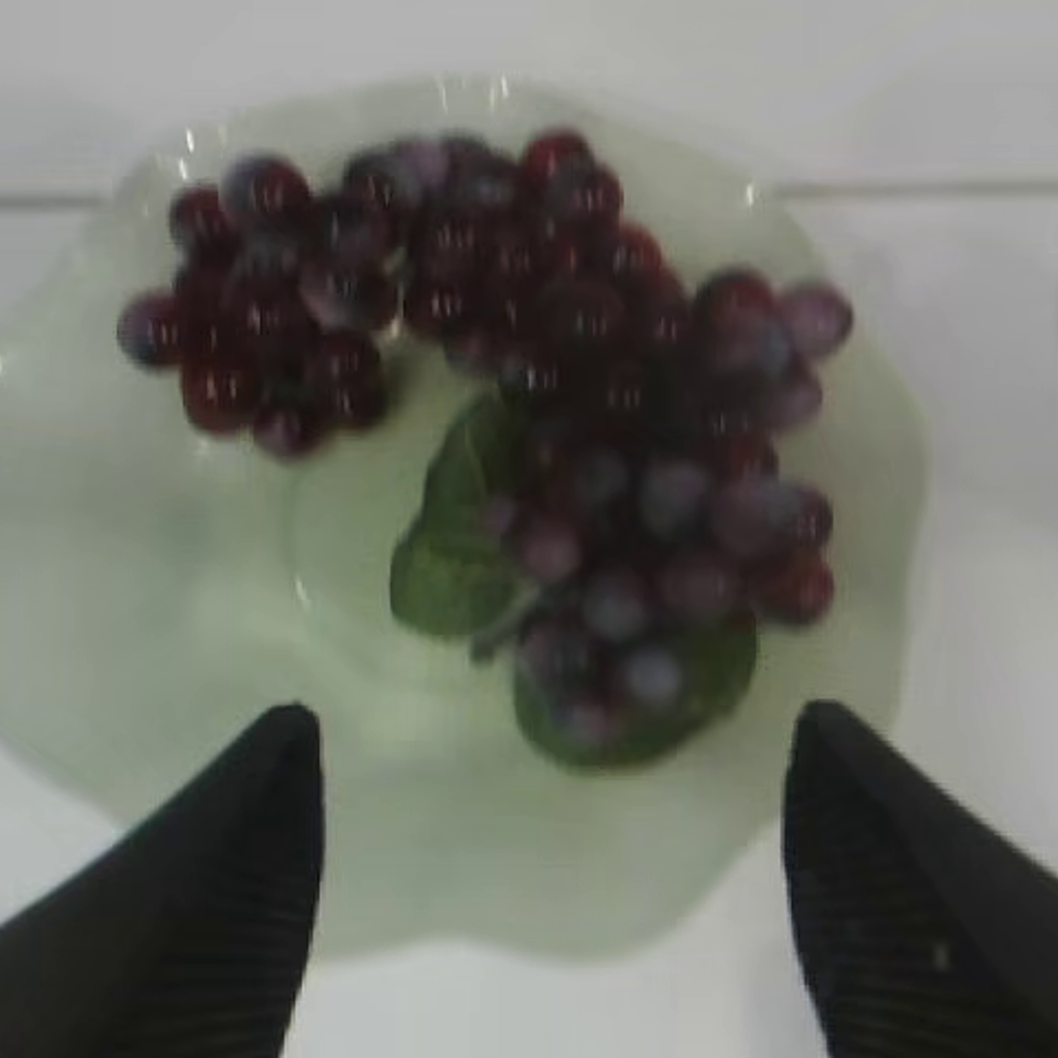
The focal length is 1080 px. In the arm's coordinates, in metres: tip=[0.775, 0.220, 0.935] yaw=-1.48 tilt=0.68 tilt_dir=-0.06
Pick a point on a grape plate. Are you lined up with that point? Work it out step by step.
Grape plate: pixel (98, 664)
Spot straight below the gripper: (471, 805)
Gap right in the image: about -0.094 m
Gap up in the image: about 0.034 m
Image right, in the arm's axes = (cos(yaw), sin(yaw)) = (cos(-1.48), sin(-1.48)) = (0.091, -0.996)
Image up, in the arm's axes = (-sin(yaw), cos(yaw)) = (0.996, 0.091)
Move = gap right * image right + gap up * image up = -0.094 * (0.091, -0.996) + 0.034 * (0.996, 0.091) = (0.025, 0.097) m
New position = tip + move = (0.775, 0.220) + (0.025, 0.097) = (0.800, 0.317) m
Length of the move = sqrt(0.025^2 + 0.097^2) = 0.100 m
Lined up (within 0.02 m)? 0.100 >= 0.02, so no
